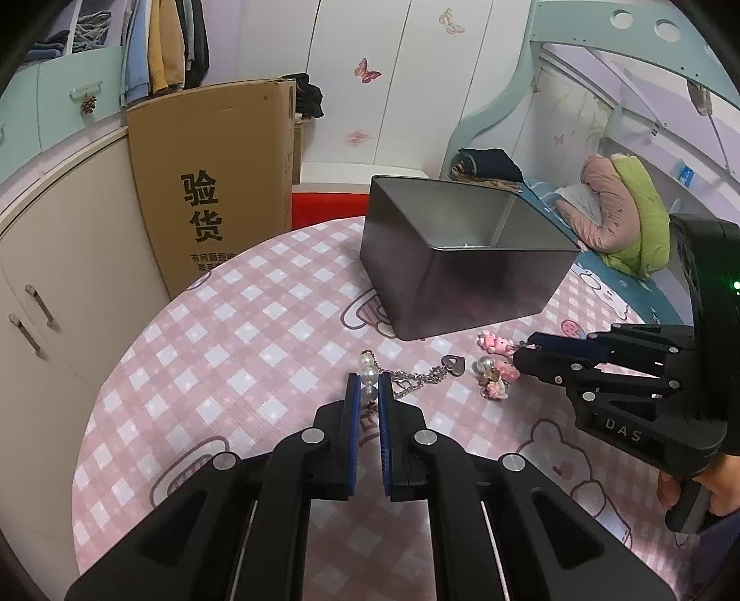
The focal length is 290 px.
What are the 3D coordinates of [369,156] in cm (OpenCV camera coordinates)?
(-1.2, -79.2, 132.9)

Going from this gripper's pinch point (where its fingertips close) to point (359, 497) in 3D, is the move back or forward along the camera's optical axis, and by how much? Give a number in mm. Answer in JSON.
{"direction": "back", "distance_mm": 22}

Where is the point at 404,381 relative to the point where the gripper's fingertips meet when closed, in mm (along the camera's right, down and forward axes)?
(19, 5, 26)

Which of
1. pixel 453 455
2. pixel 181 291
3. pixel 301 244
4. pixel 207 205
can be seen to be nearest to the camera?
pixel 453 455

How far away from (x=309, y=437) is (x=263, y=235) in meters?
0.80

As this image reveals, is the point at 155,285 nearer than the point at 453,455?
No

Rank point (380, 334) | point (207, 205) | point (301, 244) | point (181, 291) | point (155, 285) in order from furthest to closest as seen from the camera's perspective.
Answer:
point (181, 291)
point (155, 285)
point (207, 205)
point (301, 244)
point (380, 334)

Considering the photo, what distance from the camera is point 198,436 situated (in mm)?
113

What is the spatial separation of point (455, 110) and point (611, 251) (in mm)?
1056

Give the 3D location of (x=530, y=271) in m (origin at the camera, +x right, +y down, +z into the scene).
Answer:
(0.104, -0.025, 0.165)

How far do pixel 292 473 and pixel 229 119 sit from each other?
0.73 m

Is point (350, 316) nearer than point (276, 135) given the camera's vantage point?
Yes

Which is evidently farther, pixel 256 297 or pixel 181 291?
pixel 181 291

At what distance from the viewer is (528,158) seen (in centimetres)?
138.5

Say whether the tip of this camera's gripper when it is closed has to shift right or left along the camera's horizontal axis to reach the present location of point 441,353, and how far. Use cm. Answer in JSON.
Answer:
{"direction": "right", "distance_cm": 4.4}

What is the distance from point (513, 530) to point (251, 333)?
0.532 ft

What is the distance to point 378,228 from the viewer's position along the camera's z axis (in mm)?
184

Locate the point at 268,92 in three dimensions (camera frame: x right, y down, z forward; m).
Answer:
(-0.230, -0.489, 0.474)

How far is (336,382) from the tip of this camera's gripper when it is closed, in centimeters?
2.7

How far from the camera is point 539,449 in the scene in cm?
13.3

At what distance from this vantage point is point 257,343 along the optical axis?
159 millimetres

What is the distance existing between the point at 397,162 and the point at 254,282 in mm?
1427

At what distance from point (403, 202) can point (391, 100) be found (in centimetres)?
130.3

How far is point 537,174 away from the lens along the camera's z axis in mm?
1466

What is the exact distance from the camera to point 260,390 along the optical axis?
13.8 cm

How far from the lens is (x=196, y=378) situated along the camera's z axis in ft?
0.44

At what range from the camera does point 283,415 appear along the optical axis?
13.2cm
